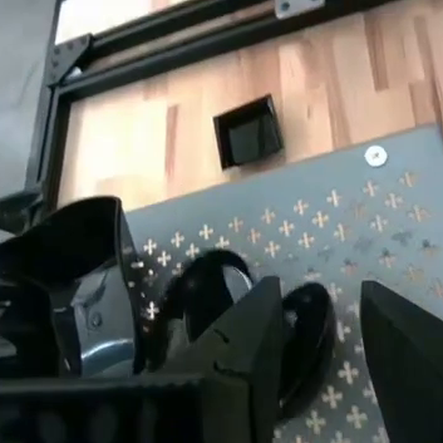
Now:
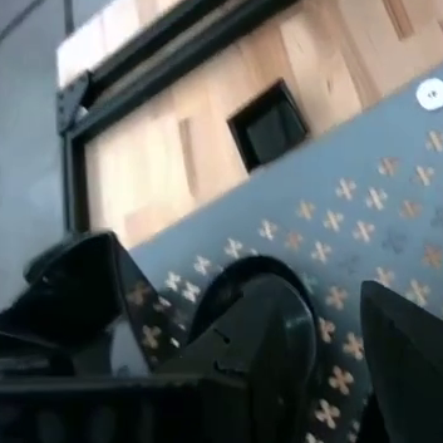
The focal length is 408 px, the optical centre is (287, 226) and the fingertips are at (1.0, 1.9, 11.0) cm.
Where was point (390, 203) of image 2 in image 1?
[329, 225]
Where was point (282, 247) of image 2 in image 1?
[244, 239]
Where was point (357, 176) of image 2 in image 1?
[311, 199]
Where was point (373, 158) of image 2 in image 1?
[325, 189]
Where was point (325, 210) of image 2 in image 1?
[282, 219]
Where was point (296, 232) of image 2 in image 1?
[257, 230]
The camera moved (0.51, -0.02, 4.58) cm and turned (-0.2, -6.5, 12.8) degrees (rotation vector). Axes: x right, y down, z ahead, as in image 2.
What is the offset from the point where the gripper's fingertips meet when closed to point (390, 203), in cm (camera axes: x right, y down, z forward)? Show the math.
In image 1: (329, 225)
Lens distortion: small
Corrected for the turn = (329, 225) rotated by (0.2, 6.5, -12.8) degrees = (375, 209)
Shift in x = 375 - 390 = -15 px
Pixels from centre = 375 - 287 = 88 px
Depth = (focal length * move right - pixels from centre * move ahead) / shift = (408 * 0.51 - 88 * 4.58) / (-15) = (208.08 - 403.04) / (-15) = -194.96 / (-15) = 13.0 cm
Right of the camera = (x - centre x) * depth / focal length = (390 - 287) * 13.0 / 408 = 3.3 cm
Down from the camera = (y - centre y) * depth / focal length = (203 - 226) * 13.0 / 408 = -0.7 cm
From the fingertips = (right, down, depth) - fingertips = (3.3, -0.7, 13.0) - (1.0, 1.9, 11.0) = (2.3, -2.6, 2.0) cm
Would closing now pinch that exact spot? no
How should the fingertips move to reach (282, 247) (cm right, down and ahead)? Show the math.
In image 1: (244, 239)
Lens distortion: small
Corrected for the turn = (244, 239) rotated by (0.2, 6.5, -12.8) degrees = (294, 242)
Shift in x = 294 - 282 = 12 px
Pixels from centre = 294 - 287 = 7 px
Depth = (focal length * move right - pixels from centre * move ahead) / shift = (408 * 0.51 - 7 * 4.58) / 12 = (208.08 - 32.06) / 12 = 176.02 / 12 = 14.7 cm
Right of the camera = (x - centre x) * depth / focal length = (282 - 287) * 14.7 / 408 = -0.2 cm
Down from the camera = (y - centre y) * depth / focal length = (247 - 226) * 14.7 / 408 = 0.8 cm
From the fingertips = (right, down, depth) - fingertips = (-0.2, 0.8, 14.7) - (1.0, 1.9, 11.0) = (-1.2, -1.1, 3.7) cm
Would closing now pinch that exact spot? no
